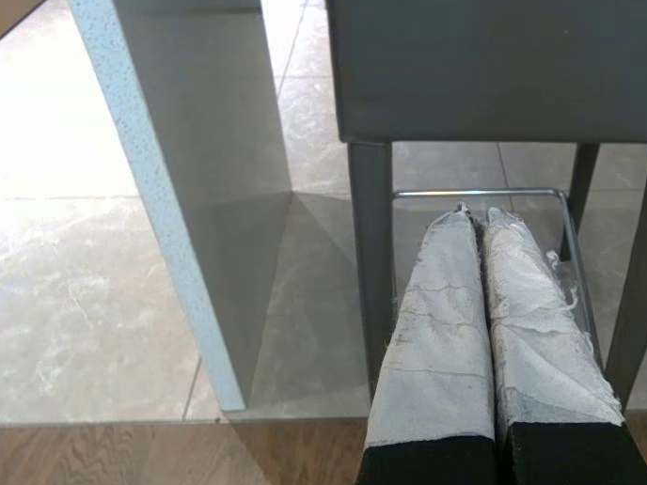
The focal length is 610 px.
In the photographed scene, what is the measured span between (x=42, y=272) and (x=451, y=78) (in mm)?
1038

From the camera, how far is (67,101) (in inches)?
73.44

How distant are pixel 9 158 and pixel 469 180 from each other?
1.143 m

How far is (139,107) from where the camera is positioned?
0.657 meters

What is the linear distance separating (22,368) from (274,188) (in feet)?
1.785

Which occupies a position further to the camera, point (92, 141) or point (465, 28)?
point (92, 141)

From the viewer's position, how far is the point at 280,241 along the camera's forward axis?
4.276 feet

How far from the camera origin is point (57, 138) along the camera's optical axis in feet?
5.617

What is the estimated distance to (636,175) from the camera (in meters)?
1.374

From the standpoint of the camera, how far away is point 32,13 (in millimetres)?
2400

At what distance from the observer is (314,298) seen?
1176mm

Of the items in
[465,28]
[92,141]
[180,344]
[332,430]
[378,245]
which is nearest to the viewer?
[465,28]

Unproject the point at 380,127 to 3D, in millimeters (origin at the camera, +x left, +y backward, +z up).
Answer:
(-56, -582, 109)

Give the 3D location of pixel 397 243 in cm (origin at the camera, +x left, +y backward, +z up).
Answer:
(-15.7, -126.5, -0.3)

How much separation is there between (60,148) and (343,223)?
2.623ft

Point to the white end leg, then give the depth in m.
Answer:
[165, 150], 0.702 m

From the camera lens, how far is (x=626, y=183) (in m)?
1.353

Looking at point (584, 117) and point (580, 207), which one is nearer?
point (584, 117)
